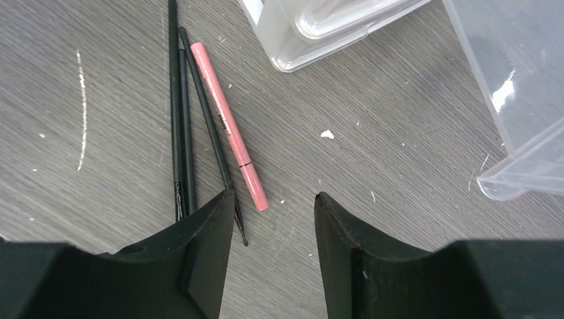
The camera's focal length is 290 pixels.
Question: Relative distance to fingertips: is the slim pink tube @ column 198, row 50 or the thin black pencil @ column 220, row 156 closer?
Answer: the thin black pencil

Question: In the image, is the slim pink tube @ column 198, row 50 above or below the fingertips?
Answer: above

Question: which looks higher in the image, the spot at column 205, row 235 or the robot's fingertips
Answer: the robot's fingertips

